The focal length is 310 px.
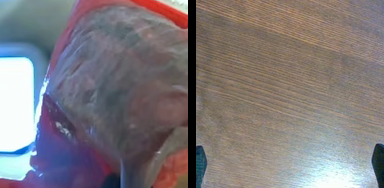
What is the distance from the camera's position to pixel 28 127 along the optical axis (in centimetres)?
26.7

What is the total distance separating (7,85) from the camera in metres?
0.270

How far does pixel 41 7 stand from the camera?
0.287 metres

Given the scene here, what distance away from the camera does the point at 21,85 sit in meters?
0.267
